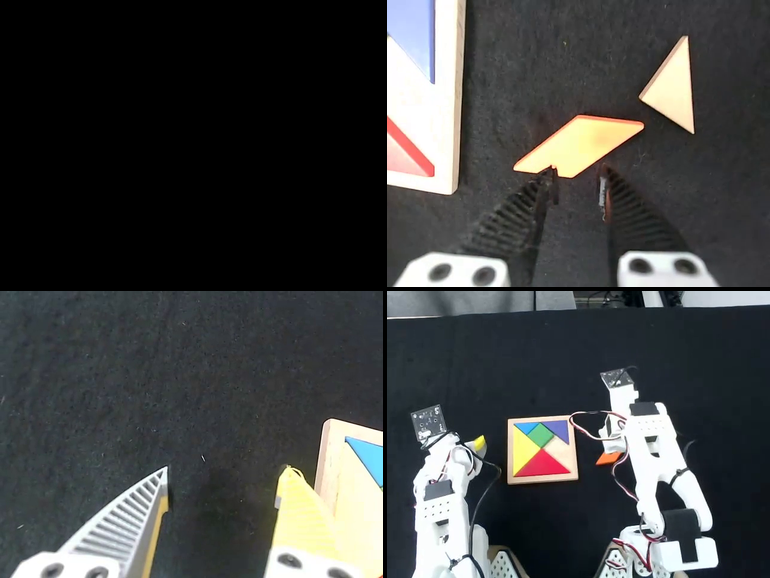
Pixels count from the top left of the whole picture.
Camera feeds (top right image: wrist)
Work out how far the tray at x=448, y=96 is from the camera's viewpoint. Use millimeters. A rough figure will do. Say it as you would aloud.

one hundred forty millimetres

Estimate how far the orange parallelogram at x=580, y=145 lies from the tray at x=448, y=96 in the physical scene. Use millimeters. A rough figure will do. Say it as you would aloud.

seventy-two millimetres

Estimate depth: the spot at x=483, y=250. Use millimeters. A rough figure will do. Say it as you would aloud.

eighty-two millimetres

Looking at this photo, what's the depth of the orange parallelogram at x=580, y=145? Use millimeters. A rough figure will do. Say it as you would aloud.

one hundred forty-five millimetres

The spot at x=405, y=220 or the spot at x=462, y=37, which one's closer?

the spot at x=462, y=37

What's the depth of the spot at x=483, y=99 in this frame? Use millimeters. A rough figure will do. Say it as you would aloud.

one hundred forty-eight millimetres

